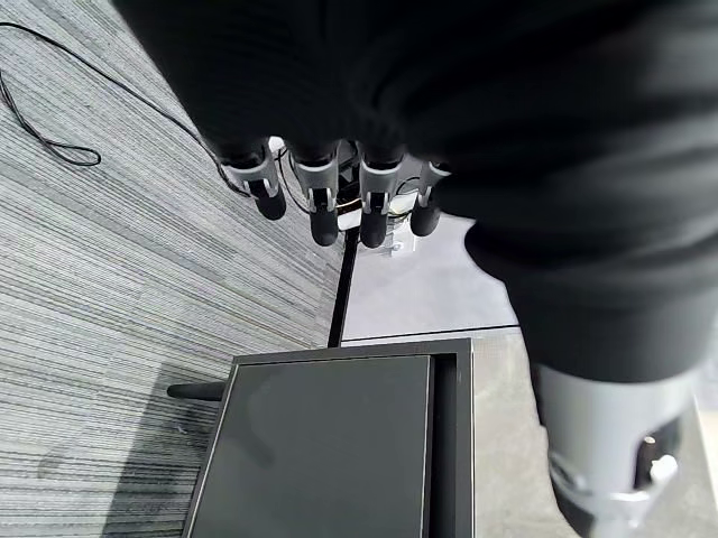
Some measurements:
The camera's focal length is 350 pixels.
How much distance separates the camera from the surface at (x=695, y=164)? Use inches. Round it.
2 in
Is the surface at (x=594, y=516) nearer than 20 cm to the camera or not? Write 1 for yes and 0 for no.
1
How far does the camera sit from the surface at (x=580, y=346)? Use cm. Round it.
7 cm
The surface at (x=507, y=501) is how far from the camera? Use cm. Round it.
29 cm
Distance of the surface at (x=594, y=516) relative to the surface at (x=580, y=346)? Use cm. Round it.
5 cm
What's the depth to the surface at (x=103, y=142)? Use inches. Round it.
26 in
